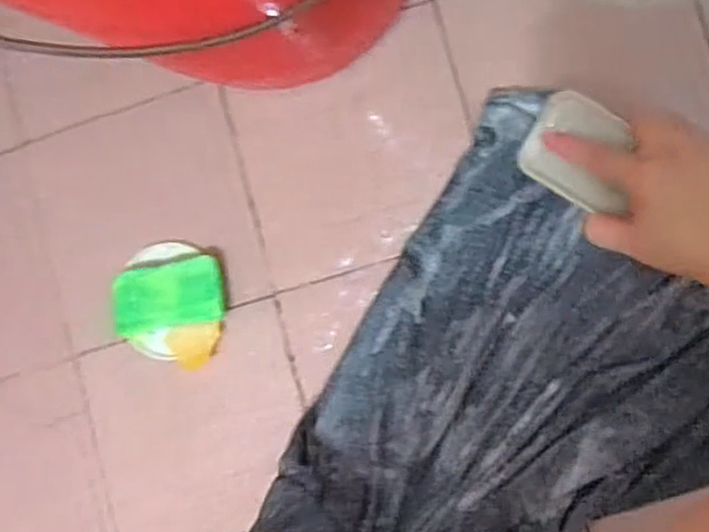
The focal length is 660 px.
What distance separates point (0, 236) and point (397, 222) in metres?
0.376

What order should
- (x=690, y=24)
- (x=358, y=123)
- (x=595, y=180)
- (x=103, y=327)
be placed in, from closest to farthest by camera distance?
1. (x=595, y=180)
2. (x=690, y=24)
3. (x=358, y=123)
4. (x=103, y=327)

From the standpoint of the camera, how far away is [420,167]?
55.6 cm

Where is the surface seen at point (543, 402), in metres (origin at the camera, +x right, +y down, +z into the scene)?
(0.149, 0.106, 0.495)

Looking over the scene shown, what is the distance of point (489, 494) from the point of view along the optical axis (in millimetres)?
486

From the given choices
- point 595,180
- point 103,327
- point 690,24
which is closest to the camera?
point 595,180

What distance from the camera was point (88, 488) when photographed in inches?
24.90

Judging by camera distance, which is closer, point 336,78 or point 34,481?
point 336,78

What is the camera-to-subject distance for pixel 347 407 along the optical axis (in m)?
0.541

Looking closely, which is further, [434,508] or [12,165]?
[12,165]

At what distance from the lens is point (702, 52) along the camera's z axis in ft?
1.570

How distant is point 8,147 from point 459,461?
0.504 metres

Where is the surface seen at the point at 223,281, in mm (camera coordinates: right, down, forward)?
(-107, 12, 597)

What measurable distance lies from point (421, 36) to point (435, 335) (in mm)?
252

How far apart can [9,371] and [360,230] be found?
0.356 meters

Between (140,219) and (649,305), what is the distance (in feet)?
1.482

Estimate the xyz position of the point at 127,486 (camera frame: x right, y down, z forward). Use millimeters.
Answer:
(-191, 193, 623)

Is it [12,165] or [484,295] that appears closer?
[484,295]

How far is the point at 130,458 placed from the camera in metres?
0.624

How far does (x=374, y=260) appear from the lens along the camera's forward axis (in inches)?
22.27

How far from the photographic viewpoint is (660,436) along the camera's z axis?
1.546ft

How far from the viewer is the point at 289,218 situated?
593 millimetres

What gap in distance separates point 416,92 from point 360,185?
0.093 metres
